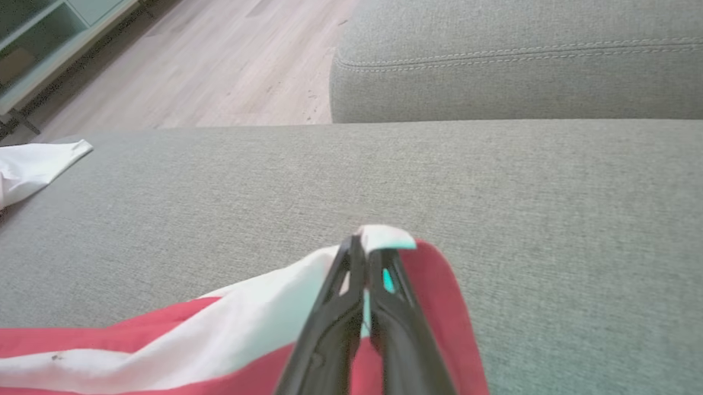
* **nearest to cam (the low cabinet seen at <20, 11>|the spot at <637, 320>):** the spot at <637, 320>
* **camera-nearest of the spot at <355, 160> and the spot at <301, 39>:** the spot at <355, 160>
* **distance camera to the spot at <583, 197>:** 0.2 m
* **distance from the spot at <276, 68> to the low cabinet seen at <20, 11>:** 1.4 m
